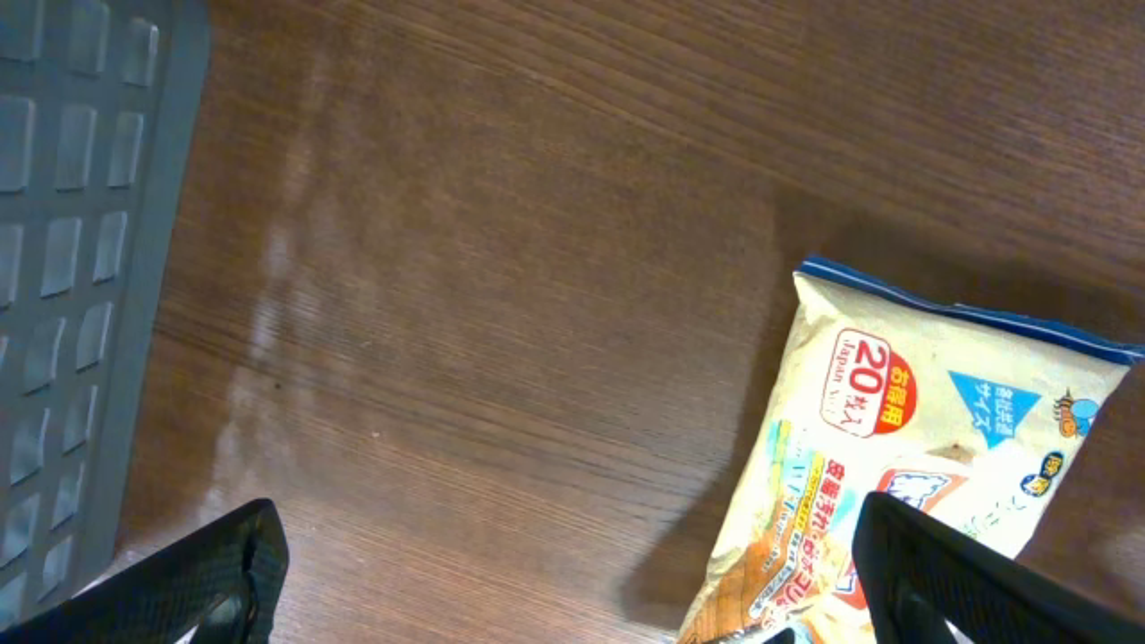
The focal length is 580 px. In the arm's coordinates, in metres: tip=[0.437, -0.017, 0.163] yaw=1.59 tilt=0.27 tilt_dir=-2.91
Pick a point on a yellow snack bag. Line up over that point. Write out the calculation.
Yellow snack bag: pixel (936, 401)
Where the gripper would land: (594, 326)
Offset right in the image ≈ 0.128 m
Offset up in the image ≈ -0.016 m
Image right, in the arm's axes = (cos(yaw), sin(yaw)) = (cos(1.59), sin(1.59)) = (-0.019, 1.000)
Image up, in the arm's axes = (-sin(yaw), cos(yaw)) = (-1.000, -0.019)
Move = offset right * image right + offset up * image up = 0.128 * (-0.019, 1.000) + (-0.016) * (-1.000, -0.019) = (0.014, 0.128) m
Goal = tip + move = (0.437, -0.017) + (0.014, 0.128) = (0.451, 0.111) m
Distance to move = sqrt(0.014^2 + 0.128^2) = 0.129 m
Lined up before the move (within 0.02 m)? 0.129 >= 0.02, so no
